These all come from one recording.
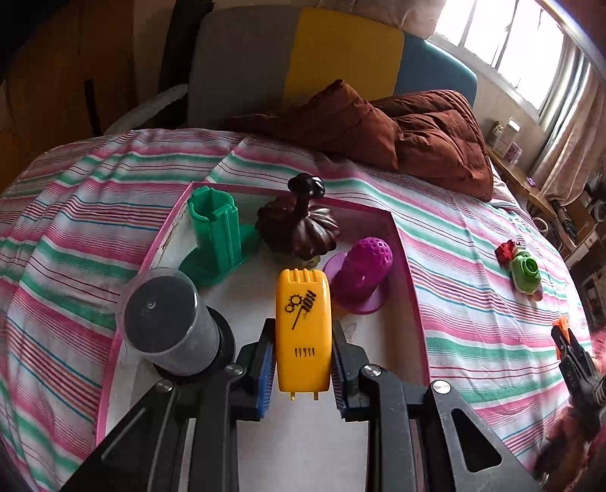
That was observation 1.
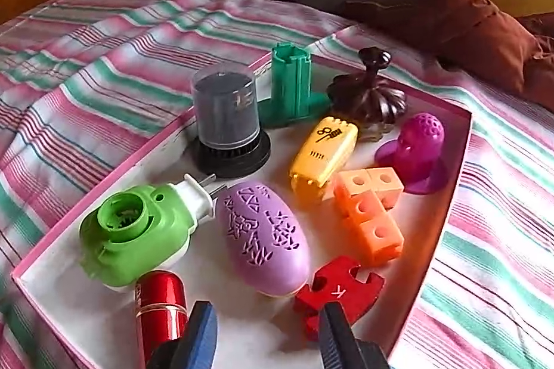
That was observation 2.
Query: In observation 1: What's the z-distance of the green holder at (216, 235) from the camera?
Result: 5.3 inches
